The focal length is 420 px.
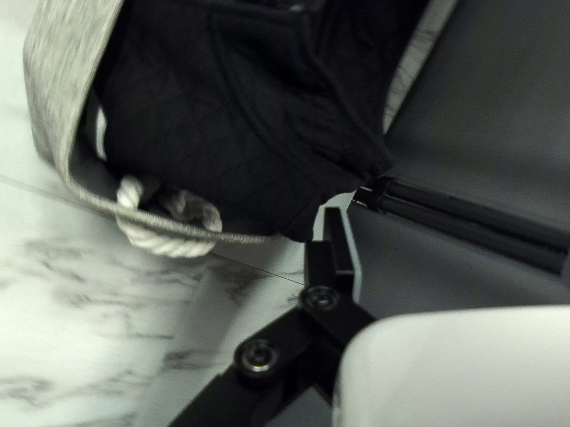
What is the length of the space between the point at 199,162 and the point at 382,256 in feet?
1.081

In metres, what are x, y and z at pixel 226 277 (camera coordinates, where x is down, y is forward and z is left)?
(0.074, 0.482, 0.068)

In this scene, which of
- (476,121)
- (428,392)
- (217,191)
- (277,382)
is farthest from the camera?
(476,121)

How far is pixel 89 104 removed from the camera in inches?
10.89

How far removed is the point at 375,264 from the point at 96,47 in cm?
39.9

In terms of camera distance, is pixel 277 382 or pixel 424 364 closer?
pixel 424 364

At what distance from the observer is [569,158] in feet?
1.365

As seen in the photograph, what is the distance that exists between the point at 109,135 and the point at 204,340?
0.294m

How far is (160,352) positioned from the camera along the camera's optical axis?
1.515 feet

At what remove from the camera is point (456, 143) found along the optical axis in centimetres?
51.2

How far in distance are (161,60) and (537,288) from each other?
379mm

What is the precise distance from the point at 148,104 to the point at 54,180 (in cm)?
15.1

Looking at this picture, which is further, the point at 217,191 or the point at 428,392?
the point at 217,191

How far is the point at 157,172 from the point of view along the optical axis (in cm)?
26.4

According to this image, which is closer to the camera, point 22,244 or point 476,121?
point 22,244

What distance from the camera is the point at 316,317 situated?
99mm

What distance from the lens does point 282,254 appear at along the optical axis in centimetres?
51.6

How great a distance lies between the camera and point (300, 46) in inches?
9.94

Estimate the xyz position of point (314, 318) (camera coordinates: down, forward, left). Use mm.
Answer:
(25, 99, -7)

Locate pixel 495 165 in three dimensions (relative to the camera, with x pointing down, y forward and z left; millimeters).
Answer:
(-54, 468, -236)

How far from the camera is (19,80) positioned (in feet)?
1.060

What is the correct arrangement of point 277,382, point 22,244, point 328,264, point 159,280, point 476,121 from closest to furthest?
point 277,382, point 328,264, point 22,244, point 159,280, point 476,121

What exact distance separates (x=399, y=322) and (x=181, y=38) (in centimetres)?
23.9
